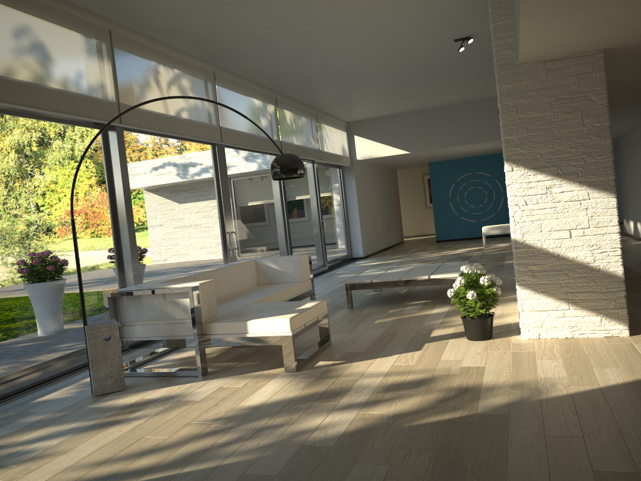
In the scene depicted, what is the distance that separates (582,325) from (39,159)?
4292 mm

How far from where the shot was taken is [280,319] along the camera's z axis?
12.5 ft

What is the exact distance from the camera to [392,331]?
473cm

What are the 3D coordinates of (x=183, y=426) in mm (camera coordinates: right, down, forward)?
(-737, 1034, 2977)

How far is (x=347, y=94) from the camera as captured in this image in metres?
9.43

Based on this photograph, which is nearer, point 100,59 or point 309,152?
point 100,59

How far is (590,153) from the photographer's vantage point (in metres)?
3.79

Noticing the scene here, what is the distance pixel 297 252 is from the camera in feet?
30.6

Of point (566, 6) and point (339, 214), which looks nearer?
point (566, 6)

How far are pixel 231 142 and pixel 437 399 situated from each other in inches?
197

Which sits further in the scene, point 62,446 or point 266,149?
point 266,149

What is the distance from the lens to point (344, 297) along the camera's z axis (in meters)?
6.95

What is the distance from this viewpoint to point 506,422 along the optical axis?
256cm

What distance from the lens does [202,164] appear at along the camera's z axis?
21.6ft

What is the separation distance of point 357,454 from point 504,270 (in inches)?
239

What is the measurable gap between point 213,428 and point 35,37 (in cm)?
333

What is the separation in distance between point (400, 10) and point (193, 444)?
15.4ft

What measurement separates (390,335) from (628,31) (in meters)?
2.73

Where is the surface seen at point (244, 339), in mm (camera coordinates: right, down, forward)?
(-534, 743, 3898)

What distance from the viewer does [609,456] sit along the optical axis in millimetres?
2133

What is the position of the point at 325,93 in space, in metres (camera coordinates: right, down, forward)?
(0.08, -2.30, 9.10)

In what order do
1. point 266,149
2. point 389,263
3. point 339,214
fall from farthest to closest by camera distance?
1. point 339,214
2. point 389,263
3. point 266,149

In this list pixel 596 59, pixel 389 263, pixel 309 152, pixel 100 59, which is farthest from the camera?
pixel 389 263
